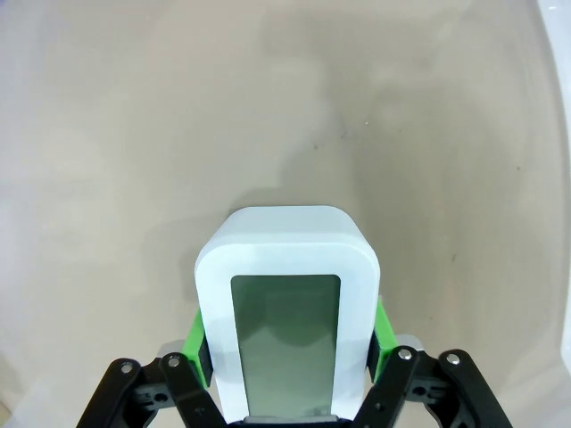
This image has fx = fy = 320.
Q: Is the clock near (287,312) nearer the camera than the point at (186,82) is?
A: Yes.
Q: Is the gap between the camera and the point at (160,193) smaller than 27 centimetres?
A: Yes.
Q: Would you say the point at (517,123) lies more than 20 centimetres from where the camera is?
A: No.
Q: Is the point at (14,296) farther from the camera than the point at (68,12), or is it the other way around? Tell me briefly.
A: The point at (14,296) is the more distant one.
